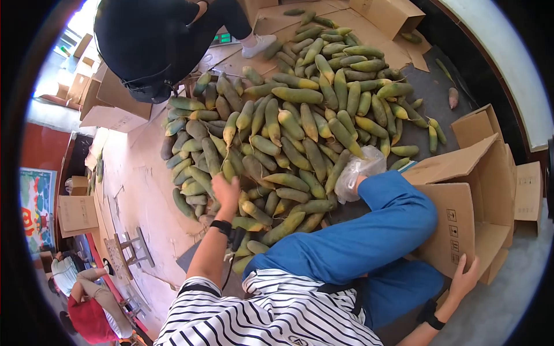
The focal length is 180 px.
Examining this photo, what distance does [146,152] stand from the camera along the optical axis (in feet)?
2.77

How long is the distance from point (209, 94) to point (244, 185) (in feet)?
1.69

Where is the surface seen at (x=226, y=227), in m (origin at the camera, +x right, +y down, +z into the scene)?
(-0.157, 0.118, 0.410)

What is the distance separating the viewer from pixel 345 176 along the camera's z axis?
2.166 ft

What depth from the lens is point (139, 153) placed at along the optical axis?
0.85m

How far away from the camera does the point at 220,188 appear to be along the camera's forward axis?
49.5cm

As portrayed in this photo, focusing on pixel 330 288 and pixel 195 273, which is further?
pixel 330 288

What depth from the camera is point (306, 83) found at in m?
0.71

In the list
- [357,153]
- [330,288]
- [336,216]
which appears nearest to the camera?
[330,288]

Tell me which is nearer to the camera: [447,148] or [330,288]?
[330,288]

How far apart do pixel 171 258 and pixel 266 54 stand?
1.30 m

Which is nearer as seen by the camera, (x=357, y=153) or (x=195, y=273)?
(x=195, y=273)

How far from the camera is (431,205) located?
297 millimetres

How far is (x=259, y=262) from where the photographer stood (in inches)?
15.35

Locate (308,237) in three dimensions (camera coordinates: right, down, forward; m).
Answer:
(0.043, 0.132, 0.389)

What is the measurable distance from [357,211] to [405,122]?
1.733 feet

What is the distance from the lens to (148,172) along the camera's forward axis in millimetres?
833

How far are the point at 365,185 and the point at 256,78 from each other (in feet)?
2.34

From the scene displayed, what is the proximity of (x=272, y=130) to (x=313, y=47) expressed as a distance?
509 millimetres

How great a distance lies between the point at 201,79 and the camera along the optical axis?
70.9cm

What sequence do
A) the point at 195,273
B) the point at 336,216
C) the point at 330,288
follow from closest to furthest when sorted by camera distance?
1. the point at 195,273
2. the point at 330,288
3. the point at 336,216

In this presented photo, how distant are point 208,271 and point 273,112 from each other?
2.005 ft

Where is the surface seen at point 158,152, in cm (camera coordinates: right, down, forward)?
(-77.4, -15.9, 82.7)
